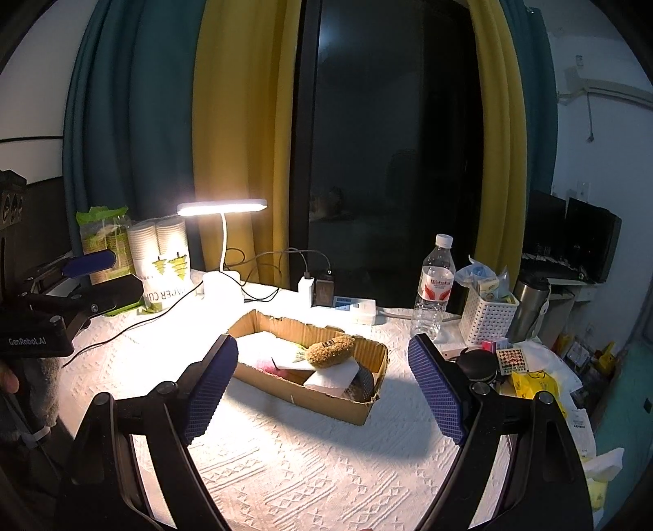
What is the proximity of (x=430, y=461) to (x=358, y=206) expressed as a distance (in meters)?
0.835

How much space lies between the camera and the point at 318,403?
312 millimetres

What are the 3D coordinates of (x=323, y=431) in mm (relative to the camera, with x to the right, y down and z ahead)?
(2, 232, 302)

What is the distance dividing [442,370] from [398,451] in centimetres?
28.0

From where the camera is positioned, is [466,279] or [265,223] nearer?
[466,279]

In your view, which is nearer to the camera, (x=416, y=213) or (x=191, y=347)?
(x=191, y=347)

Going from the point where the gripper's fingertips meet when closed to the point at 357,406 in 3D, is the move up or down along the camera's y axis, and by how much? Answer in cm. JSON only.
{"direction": "down", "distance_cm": 14.2}

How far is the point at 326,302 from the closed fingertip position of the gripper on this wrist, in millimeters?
434

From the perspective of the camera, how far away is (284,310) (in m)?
0.590

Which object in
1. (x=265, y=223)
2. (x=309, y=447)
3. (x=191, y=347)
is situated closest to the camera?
(x=309, y=447)

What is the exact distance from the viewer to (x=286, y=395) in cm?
33.5

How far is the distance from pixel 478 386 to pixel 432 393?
0.021 meters

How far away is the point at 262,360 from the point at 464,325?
43.9 centimetres

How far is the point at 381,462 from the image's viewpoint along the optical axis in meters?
0.250

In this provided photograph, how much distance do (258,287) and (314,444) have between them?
1.494ft

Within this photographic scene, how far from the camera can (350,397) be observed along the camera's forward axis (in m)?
0.315

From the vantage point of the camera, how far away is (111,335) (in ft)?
1.322

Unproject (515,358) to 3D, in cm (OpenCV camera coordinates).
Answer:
(37.9, 18.0, 36.3)

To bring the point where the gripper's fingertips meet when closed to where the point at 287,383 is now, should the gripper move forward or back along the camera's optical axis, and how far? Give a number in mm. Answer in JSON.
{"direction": "forward", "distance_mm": 181}

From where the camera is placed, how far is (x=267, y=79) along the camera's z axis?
0.566 metres

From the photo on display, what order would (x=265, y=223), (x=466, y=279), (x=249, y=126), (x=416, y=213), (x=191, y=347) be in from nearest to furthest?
(x=191, y=347) < (x=466, y=279) < (x=249, y=126) < (x=265, y=223) < (x=416, y=213)

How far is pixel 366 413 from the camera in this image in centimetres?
28.8

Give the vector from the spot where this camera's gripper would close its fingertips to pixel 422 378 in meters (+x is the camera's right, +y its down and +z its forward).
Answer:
(0.044, 0.014, -0.029)

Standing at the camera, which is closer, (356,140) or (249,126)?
(249,126)

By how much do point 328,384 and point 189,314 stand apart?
0.390 meters

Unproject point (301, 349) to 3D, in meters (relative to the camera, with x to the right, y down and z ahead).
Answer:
(-0.036, 0.138, 0.407)

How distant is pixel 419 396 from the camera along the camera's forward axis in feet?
1.167
